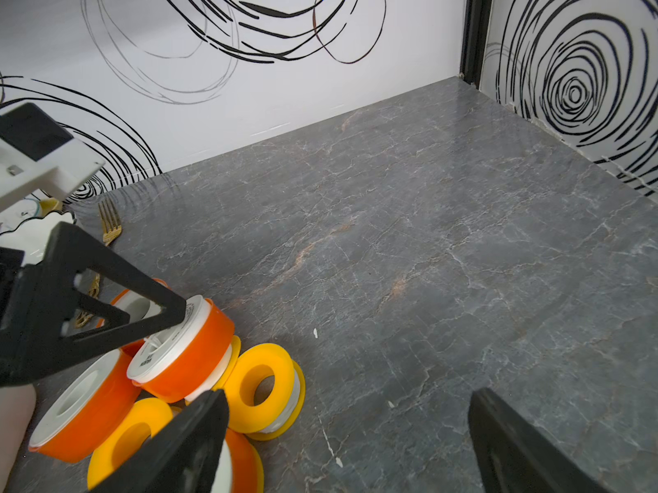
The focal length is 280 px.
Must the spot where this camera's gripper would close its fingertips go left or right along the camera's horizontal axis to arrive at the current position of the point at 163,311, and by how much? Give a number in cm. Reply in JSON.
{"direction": "left", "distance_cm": 11.2}

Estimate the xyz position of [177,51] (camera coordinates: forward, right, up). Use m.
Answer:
(0.443, -0.233, 0.282)

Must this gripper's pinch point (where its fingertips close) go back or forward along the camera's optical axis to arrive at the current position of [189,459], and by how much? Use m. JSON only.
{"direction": "back", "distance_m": 0.017}

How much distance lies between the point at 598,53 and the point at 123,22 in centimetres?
62.7

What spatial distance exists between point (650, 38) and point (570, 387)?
0.337m

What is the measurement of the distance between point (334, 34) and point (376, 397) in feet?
1.651

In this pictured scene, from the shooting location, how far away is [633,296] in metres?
0.196

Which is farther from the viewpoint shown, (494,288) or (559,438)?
(494,288)

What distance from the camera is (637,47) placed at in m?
0.268

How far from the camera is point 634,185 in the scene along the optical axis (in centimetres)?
30.4

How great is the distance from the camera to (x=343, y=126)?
0.475m

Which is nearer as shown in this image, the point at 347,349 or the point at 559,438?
the point at 559,438

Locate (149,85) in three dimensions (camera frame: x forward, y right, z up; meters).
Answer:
(0.464, -0.287, 0.243)

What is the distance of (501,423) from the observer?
0.074m

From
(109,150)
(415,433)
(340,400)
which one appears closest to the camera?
(415,433)

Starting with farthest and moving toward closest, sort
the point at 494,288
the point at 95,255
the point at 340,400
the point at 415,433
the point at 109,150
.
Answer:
the point at 109,150 > the point at 494,288 > the point at 340,400 > the point at 415,433 > the point at 95,255

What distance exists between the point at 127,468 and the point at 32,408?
0.311 metres

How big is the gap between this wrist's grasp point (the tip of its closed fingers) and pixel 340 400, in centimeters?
12.6

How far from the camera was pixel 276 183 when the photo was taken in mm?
413

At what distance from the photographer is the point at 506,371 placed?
189 millimetres

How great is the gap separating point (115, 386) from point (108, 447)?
0.038 meters

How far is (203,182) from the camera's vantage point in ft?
1.520

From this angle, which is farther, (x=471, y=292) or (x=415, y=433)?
(x=471, y=292)

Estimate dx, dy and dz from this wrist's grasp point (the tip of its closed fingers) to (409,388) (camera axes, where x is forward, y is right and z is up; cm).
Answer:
(10.4, 5.2, -4.7)

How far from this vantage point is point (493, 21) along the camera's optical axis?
445mm

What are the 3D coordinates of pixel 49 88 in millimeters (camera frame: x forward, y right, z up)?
(449, -423, 225)

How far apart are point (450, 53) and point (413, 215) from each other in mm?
385
